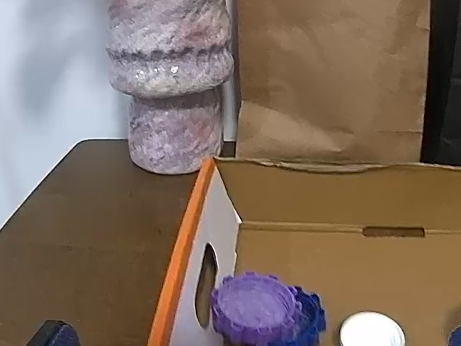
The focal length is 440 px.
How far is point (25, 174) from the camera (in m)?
0.613
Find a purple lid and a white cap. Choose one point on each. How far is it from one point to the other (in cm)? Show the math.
Purple lid: at (255, 310), depth: about 25.1 cm
White cap: at (373, 339), depth: about 25.6 cm
Gap in the image plane: about 7.7 cm
Depth gap = 25.6 - 25.1 = 0.5 cm
Straight-line distance = sqrt(gap in the image plane^2 + depth gap^2) = sqrt(7.7^2 + 0.5^2) = 7.7 cm
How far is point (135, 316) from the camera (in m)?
0.292
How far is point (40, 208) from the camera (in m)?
0.404
